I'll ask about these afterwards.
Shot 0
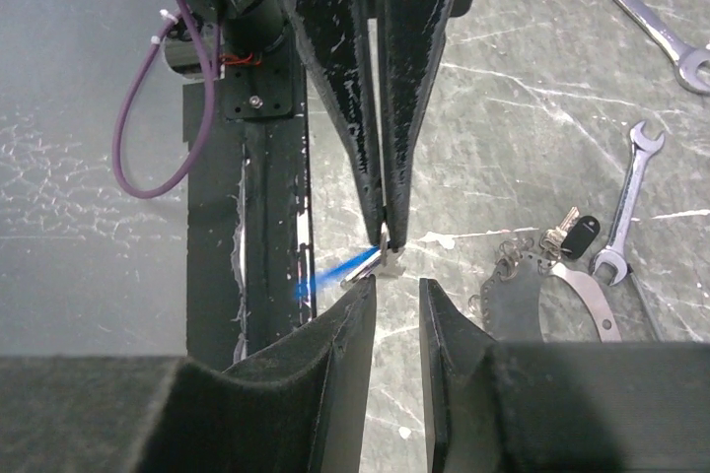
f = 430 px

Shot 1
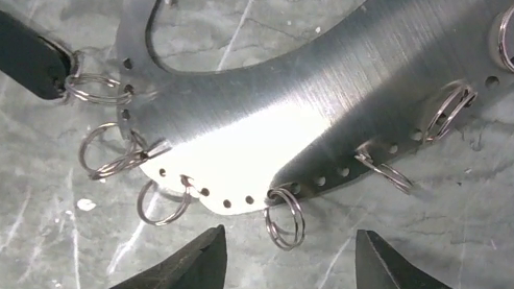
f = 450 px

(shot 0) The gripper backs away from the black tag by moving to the left.
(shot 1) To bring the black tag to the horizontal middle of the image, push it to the right.
